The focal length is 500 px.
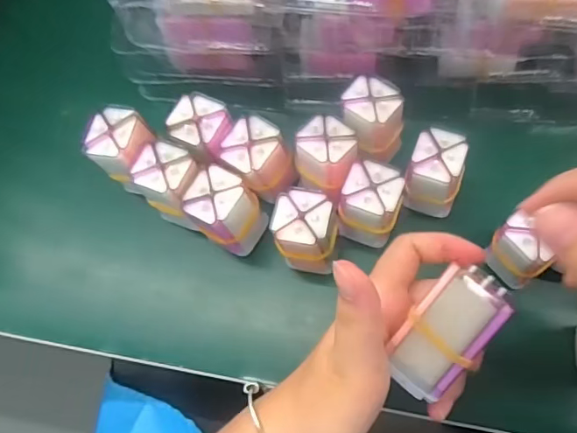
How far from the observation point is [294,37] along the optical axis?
1.193ft

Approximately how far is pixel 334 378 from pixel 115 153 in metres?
0.198

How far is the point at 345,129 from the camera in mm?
307

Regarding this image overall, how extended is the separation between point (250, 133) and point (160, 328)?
0.141 m

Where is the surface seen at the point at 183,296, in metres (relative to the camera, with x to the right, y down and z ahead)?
(-0.067, 0.053, 0.341)

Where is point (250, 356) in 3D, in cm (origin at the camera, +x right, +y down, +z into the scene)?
(-2.2, 8.9, 31.8)

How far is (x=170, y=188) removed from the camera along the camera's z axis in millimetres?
310

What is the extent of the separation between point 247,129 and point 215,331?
0.130 m

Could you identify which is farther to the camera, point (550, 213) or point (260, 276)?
point (260, 276)

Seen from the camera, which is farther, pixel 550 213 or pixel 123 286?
pixel 123 286

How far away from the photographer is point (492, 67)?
346mm

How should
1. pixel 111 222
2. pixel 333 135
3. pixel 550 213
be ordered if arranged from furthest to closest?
pixel 111 222 > pixel 333 135 > pixel 550 213

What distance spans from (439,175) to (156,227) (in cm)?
19.4

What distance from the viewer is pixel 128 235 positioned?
0.366m

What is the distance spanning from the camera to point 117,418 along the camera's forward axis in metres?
0.504

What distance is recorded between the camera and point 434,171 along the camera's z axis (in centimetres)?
28.8

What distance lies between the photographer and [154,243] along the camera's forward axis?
357 millimetres

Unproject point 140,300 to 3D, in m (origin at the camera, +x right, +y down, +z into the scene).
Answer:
(-0.096, 0.057, 0.350)

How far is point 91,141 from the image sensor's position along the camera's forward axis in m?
0.329

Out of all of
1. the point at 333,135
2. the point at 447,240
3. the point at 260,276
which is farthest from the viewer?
the point at 260,276

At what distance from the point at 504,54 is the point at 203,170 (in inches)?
8.73

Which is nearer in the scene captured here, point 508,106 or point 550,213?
point 550,213

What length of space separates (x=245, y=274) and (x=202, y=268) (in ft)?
0.094
